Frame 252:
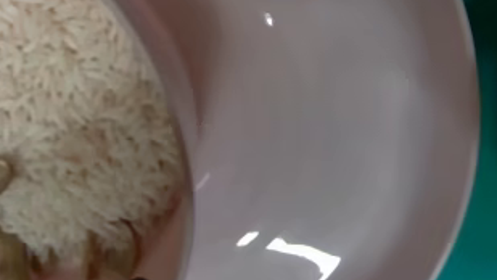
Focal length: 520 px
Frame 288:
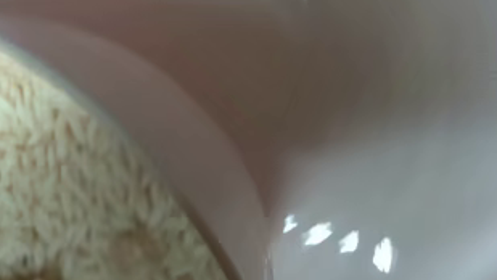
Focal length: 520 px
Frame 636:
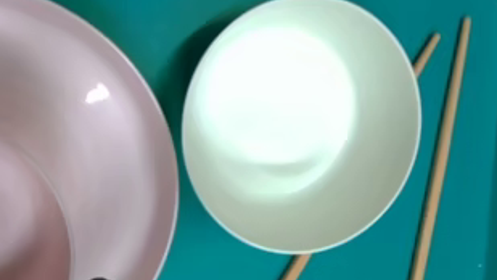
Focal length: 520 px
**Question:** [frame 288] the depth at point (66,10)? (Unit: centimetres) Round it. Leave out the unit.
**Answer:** 12

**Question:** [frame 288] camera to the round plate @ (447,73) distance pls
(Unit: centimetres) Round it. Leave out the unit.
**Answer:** 10

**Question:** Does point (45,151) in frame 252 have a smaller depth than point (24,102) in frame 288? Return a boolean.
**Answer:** False

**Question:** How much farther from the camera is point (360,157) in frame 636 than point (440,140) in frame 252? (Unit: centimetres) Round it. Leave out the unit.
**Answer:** 15

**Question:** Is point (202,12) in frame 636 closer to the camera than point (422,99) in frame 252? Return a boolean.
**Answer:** False

